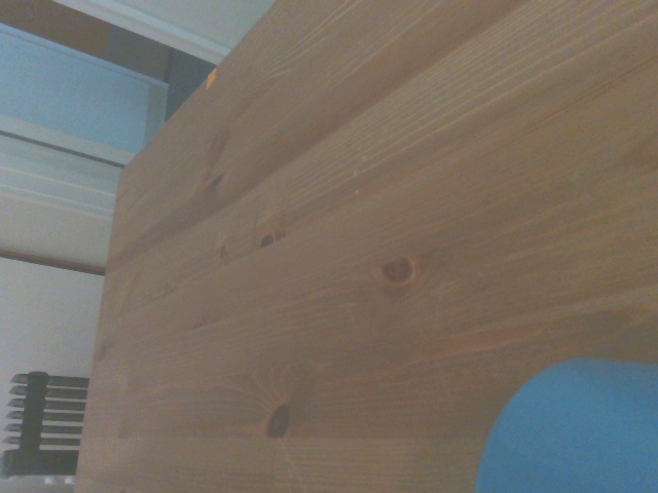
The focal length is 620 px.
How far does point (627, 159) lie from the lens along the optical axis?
236mm

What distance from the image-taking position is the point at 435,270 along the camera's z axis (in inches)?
12.21

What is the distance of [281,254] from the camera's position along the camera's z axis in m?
0.449

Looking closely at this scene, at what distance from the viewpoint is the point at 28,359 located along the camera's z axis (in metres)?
2.955

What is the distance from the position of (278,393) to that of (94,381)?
0.472 m

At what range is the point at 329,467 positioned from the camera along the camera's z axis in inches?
13.80

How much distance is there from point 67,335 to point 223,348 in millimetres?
2811

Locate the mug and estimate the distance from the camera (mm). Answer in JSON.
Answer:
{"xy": [576, 432], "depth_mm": 146}

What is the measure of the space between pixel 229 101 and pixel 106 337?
14.60 inches

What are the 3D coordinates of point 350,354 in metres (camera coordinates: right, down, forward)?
(0.014, 0.058, 0.355)

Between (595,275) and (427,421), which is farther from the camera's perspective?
(427,421)

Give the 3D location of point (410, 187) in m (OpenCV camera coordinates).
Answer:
(0.046, -0.036, 0.340)

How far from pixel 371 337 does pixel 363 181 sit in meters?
0.098

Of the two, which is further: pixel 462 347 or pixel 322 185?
pixel 322 185

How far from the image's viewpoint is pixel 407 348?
0.316 metres

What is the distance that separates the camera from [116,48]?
396.2cm

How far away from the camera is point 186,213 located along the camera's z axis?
25.00 inches

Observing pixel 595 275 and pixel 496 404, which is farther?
pixel 496 404
